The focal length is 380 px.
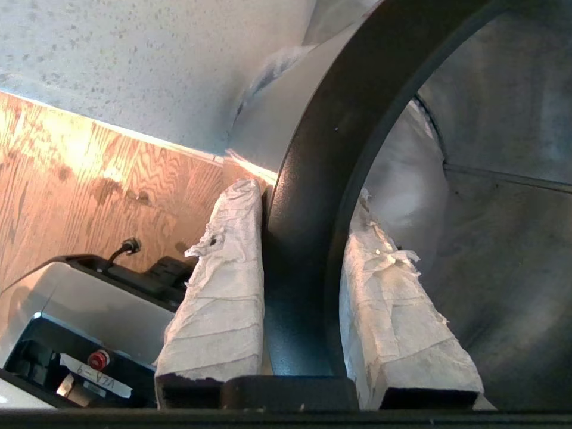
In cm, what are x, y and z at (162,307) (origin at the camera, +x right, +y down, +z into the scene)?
(-18.3, 13.7, 55.6)

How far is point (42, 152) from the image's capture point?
858mm

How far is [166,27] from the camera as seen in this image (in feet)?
1.03

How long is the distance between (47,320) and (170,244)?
280 millimetres

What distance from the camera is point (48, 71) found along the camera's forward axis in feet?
0.75

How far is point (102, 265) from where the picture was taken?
62.8 cm

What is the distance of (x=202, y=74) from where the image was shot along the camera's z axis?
394 mm

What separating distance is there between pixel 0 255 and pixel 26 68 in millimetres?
883

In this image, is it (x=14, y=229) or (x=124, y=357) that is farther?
(x=14, y=229)

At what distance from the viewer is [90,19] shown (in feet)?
0.79

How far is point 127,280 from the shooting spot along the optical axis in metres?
0.59

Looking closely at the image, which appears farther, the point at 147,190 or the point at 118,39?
the point at 147,190

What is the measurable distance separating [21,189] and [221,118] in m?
0.68

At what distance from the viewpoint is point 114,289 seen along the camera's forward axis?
0.56 metres

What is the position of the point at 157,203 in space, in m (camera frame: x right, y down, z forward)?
(-0.278, -0.023, 0.812)

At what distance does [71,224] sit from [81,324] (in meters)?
0.36

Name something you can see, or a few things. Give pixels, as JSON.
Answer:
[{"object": "bin", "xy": [506, 209]}]

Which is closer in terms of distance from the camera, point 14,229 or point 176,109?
point 176,109
